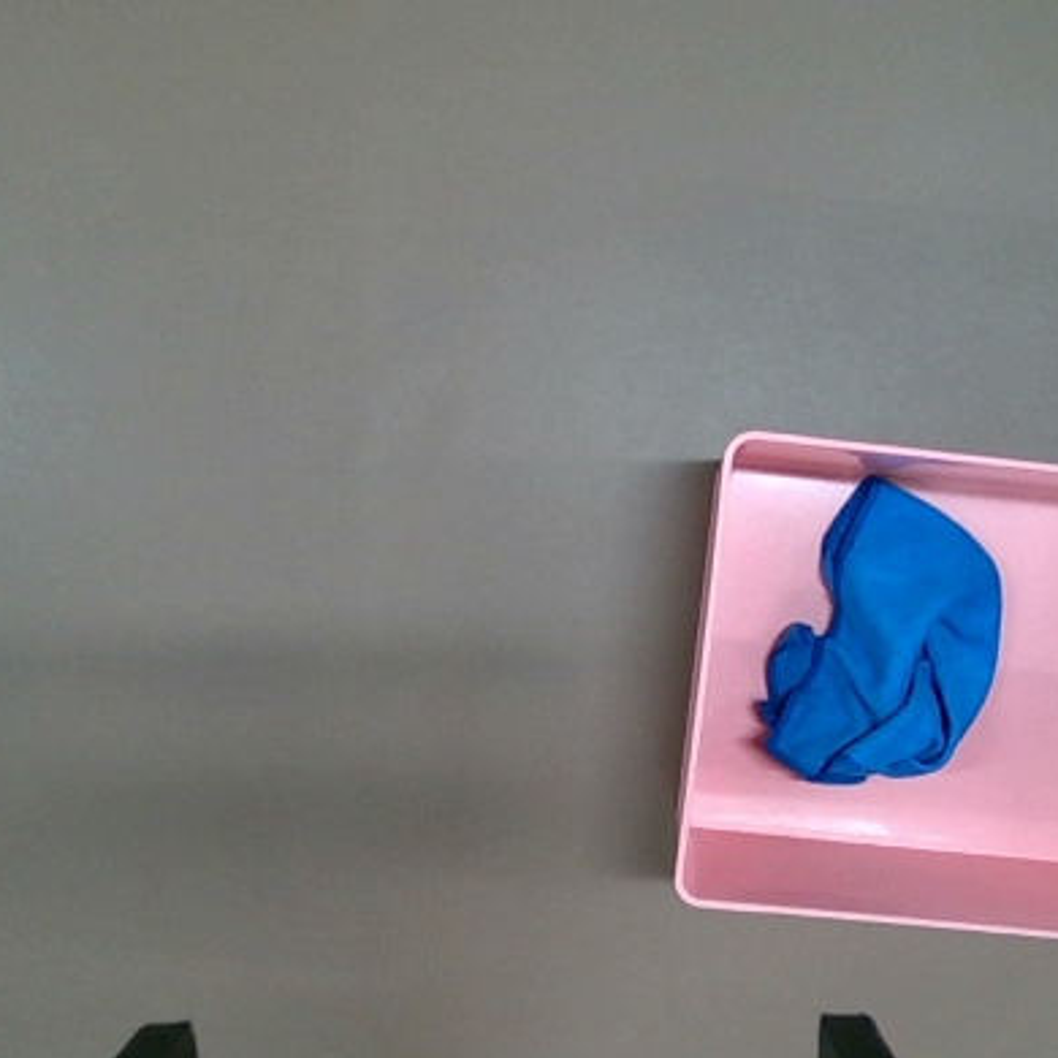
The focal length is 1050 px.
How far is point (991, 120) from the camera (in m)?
0.578
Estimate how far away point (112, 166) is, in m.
0.586
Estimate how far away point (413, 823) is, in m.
0.642
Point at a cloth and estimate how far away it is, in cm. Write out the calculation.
Location: (877, 693)
Edges: (828, 782), (951, 519)
Size in the image = sqrt((951 - 828)**2 + (782 - 519)**2) = 290 px
Actual size ~ 16.6 cm
Depth = focal length * actual size / size in the image = 1050 * 16.6 / 290 = 60.1 cm
